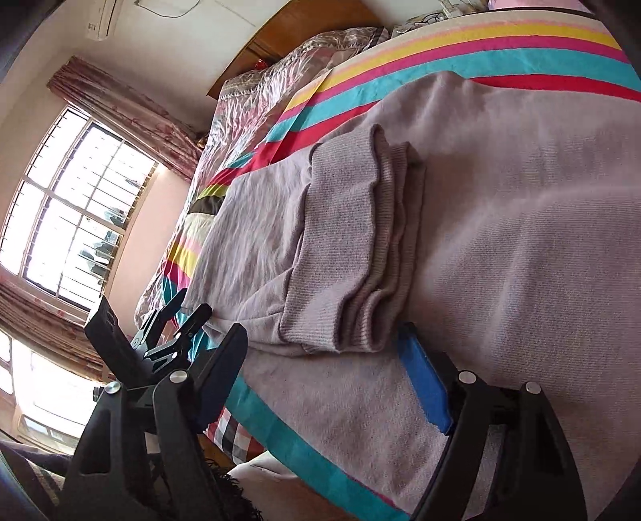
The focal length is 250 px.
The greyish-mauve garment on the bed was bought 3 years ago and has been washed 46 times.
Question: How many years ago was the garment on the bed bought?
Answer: 3 years ago

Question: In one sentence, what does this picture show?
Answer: Black gripper jaws are at the edge of a bed with a striped cover, where a partly folded greyish-mauve garment lies near bright windows.

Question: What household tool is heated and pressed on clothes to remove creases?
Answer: An iron

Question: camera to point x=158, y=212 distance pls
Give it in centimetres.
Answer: 188.4

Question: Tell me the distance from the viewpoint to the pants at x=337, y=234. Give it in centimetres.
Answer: 14.2

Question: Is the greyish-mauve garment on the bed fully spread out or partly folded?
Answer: It is partly folded, with its ribbed end turned back over itself.

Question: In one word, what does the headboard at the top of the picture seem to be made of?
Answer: Wood

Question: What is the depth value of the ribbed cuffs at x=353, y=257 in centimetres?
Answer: 13.1

